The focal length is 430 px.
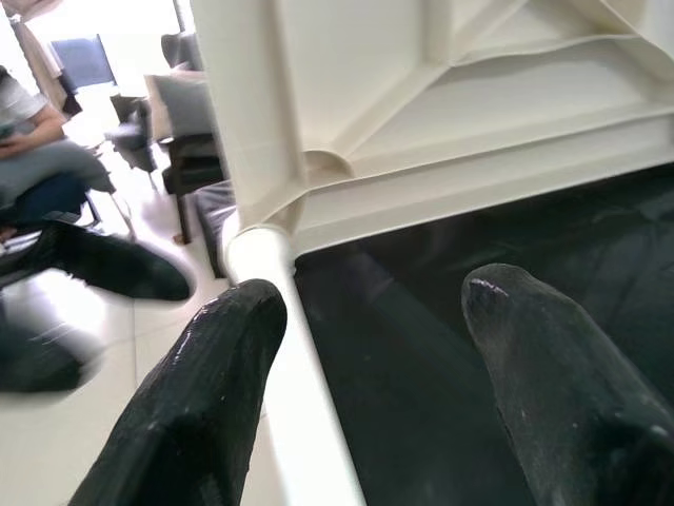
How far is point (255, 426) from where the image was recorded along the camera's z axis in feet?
0.258

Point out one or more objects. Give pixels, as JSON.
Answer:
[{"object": "seated person", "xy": [42, 159]}, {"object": "ribbed white plastic tabletop", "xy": [442, 115]}]

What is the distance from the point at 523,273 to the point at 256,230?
22.9cm

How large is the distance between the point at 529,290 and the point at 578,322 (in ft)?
0.037

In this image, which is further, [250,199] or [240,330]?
[250,199]

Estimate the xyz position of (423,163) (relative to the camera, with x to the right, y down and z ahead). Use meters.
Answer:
(0.067, -0.063, 0.323)

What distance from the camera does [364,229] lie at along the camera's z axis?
12.93 inches

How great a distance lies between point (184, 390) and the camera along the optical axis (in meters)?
0.060

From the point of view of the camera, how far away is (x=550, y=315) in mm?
70

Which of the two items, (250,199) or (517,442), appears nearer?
(517,442)

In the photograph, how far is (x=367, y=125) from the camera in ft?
0.986

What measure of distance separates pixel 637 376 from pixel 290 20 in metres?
0.274

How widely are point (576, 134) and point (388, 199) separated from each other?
18.7 centimetres

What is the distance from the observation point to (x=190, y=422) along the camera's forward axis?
58 millimetres

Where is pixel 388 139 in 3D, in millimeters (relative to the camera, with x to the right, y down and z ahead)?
(38, -78, 307)

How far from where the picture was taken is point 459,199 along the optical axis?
349 mm

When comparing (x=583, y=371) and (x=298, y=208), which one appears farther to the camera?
(x=298, y=208)

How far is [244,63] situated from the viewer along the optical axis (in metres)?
0.269
